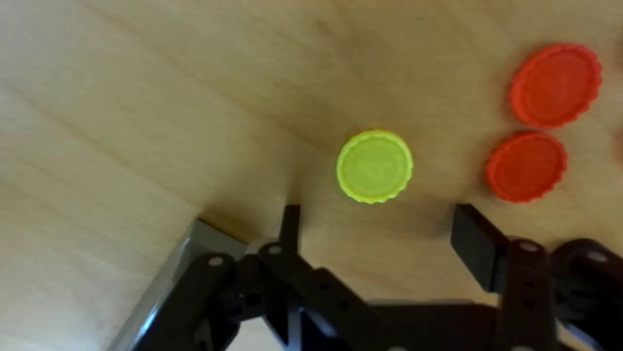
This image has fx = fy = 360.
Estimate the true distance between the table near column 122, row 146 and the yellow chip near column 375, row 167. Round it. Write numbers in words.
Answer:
Four inches.
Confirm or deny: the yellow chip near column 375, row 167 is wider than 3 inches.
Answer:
No.
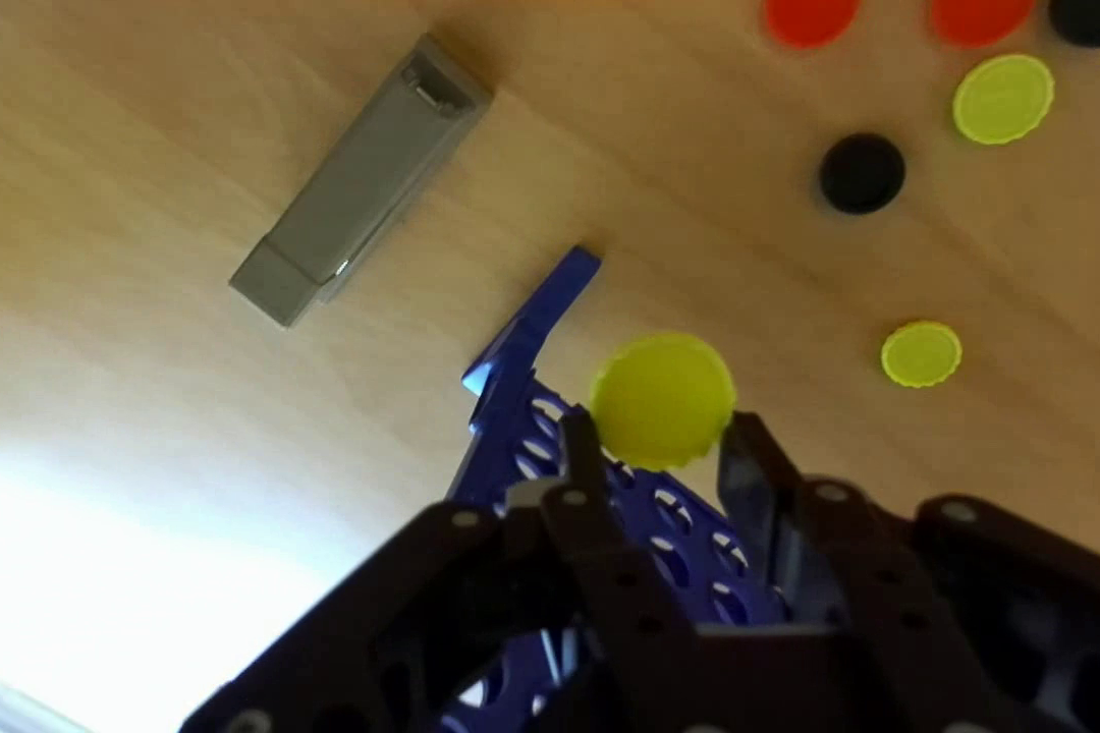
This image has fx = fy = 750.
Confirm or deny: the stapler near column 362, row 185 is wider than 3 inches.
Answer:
No.
